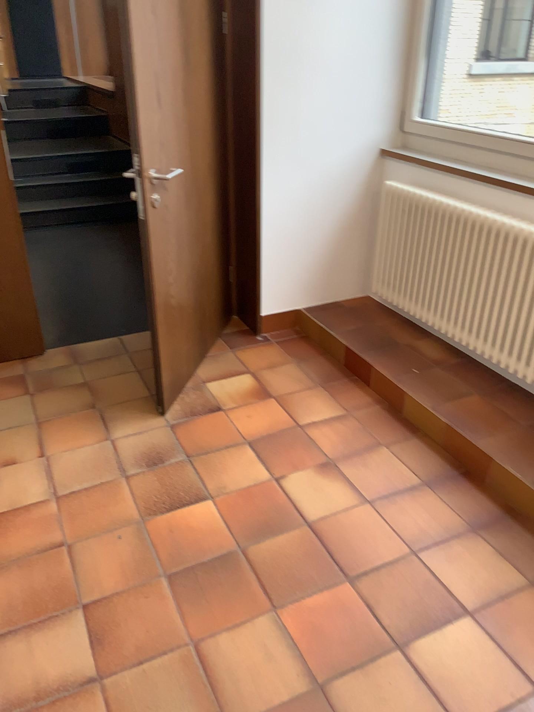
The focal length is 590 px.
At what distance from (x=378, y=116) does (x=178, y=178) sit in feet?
4.14

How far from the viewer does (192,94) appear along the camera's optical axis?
2.60 meters

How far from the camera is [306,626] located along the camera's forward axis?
65.2 inches

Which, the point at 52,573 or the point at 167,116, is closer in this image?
the point at 52,573

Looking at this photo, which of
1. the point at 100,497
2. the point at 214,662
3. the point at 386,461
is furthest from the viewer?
the point at 386,461

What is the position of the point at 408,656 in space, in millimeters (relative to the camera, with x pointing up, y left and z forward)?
(-818, -379, 1571)

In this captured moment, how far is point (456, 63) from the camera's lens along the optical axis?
10.0ft

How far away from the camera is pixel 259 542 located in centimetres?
193

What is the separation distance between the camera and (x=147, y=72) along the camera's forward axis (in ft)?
6.86

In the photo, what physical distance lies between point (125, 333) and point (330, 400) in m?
1.27

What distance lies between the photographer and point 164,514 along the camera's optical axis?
203 centimetres

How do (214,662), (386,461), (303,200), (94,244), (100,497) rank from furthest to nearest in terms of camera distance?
(94,244), (303,200), (386,461), (100,497), (214,662)

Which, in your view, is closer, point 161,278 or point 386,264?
point 161,278

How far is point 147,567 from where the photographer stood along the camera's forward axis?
1.83 m

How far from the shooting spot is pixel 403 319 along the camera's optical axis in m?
3.12

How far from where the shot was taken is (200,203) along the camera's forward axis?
2777mm

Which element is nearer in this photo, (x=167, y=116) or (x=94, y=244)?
(x=167, y=116)

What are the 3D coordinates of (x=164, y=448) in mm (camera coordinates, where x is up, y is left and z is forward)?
(-399, 408, 2371)

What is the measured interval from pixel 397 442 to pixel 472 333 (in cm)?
61

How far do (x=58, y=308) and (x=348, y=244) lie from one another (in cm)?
173

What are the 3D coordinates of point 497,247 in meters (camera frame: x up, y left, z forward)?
(0.41, -0.94, 2.39)

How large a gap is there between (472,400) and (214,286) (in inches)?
55.5

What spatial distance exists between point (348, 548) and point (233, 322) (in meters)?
1.66
